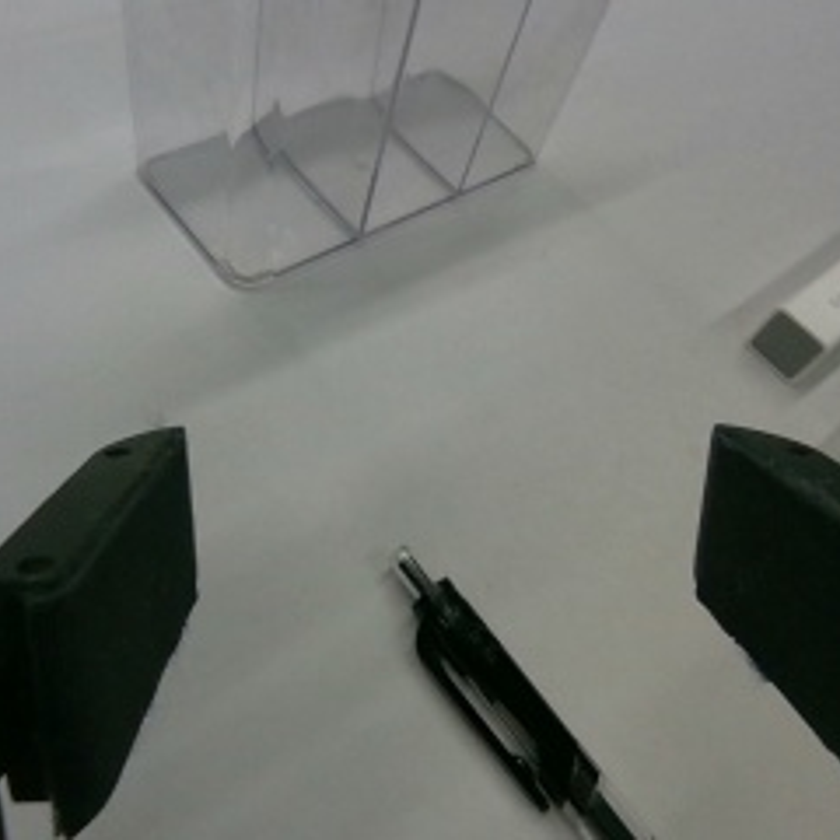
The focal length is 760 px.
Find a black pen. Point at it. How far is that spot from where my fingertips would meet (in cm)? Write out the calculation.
Where the fingertips would meet: pixel (457, 464), depth ≈ 11.2 cm
Black pen: pixel (495, 694), depth ≈ 15.9 cm
Ahead = object depth - fingertip depth = 15.9 - 11.2 = 4.7 cm
Right of the fingertips ≈ 1.3 cm
Down from the fingertips ≈ 5.1 cm
Straight-line distance = √(ahead² + right² + down²) = √(4.7² + 1.3² + 5.1²) = 7.1 cm
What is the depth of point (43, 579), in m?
0.067
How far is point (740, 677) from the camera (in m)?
0.179
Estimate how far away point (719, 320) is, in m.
0.245
